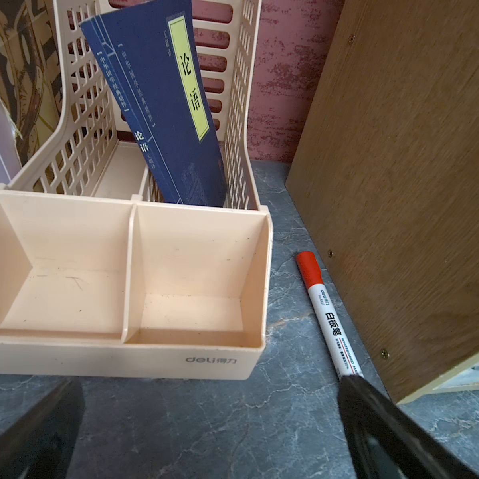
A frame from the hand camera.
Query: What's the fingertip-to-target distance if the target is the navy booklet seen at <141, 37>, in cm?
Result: It measures 20.2 centimeters.
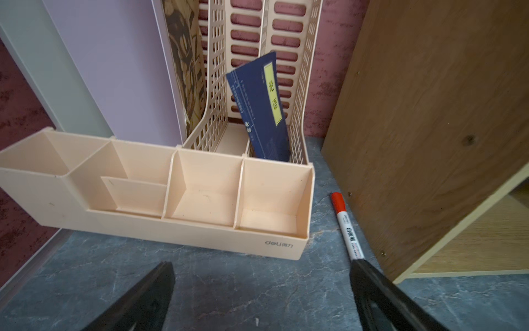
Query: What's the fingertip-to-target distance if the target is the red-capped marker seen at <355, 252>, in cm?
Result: It measures 18.7 centimeters.
